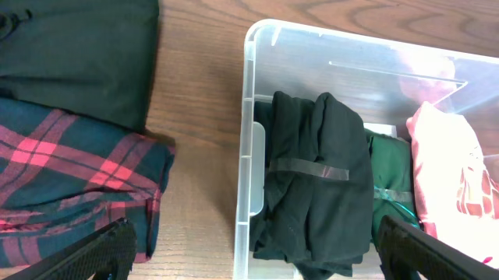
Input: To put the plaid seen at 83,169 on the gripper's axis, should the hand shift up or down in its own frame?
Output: For pointing at the plaid seen at 83,169, the required vertical shift in the gripper frame is down.
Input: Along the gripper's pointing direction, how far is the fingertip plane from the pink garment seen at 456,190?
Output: Moving straight along its axis, the tool tip reaches the level of the pink garment seen at 456,190 after 17.3 centimeters.
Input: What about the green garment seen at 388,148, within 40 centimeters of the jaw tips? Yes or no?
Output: yes
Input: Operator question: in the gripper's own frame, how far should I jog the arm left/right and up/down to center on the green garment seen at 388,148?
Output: The in-plane displacement from the gripper axis to the green garment seen at 388,148 amounts to 16.7 centimeters right and 7.2 centimeters down.
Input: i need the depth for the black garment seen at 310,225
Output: In this image, the depth of the black garment seen at 310,225 is roughly 23.3 centimeters.
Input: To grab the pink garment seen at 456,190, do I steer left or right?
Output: The side of the gripper that the pink garment seen at 456,190 is on is the right.
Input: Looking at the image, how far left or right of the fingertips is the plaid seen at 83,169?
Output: Measured left/right from the fingertips, the plaid seen at 83,169 sits 16.8 centimeters left.
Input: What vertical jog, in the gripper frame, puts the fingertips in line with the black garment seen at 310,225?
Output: The up/down move of the end effector in its own frame that lines it up with the black garment seen at 310,225 is 10.2 centimeters down.
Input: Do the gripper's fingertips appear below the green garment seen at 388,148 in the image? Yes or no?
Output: Yes.
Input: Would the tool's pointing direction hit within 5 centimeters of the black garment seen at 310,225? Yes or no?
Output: no
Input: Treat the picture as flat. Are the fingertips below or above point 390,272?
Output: In the picture, the fingertips are above point 390,272.
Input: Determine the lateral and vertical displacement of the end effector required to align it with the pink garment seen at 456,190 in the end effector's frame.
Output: To center the pink garment seen at 456,190 on the tool axis, the gripper moves 24.6 centimeters right and 11.4 centimeters down.
